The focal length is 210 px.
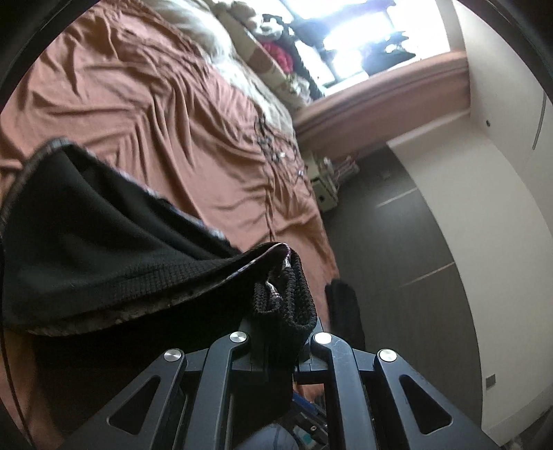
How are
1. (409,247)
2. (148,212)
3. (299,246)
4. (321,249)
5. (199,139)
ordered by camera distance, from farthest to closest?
(409,247) → (321,249) → (299,246) → (199,139) → (148,212)

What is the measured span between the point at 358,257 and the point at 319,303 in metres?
1.125

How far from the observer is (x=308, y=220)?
705mm

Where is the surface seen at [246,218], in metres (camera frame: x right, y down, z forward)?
(-0.066, -0.044, 0.457)

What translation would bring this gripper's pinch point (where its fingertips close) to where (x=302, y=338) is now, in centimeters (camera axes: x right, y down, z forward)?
(1.0, 0.2, -5.9)

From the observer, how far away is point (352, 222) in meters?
1.707

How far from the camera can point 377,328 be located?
1330mm

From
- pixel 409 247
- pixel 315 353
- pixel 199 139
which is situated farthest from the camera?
pixel 409 247

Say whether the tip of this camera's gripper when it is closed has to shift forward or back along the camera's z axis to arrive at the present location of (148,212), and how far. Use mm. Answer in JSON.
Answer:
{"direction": "forward", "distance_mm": 81}

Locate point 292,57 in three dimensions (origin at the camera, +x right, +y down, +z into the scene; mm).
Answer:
(119, -1375, 1177)

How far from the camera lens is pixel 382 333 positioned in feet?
4.249

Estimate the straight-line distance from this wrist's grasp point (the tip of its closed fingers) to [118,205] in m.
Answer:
0.194

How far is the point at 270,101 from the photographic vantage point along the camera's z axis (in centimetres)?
107.7

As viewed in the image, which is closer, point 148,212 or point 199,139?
point 148,212

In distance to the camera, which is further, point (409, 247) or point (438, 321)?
point (409, 247)

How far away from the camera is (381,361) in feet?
0.199

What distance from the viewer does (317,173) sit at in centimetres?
154.6

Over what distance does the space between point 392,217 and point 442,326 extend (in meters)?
0.937

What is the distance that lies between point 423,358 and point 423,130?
2.018 metres

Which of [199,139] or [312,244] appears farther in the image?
[312,244]

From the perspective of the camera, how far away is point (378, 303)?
54.72 inches

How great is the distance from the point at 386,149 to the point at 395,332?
1.601 m

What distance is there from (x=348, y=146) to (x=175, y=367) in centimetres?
192.0

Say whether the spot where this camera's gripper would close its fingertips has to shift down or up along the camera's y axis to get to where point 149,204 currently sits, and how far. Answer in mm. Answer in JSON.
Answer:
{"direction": "up", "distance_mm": 76}

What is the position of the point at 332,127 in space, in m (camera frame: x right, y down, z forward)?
(0.436, -0.879, 1.482)

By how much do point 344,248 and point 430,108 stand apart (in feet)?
5.093

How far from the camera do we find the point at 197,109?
0.402 metres
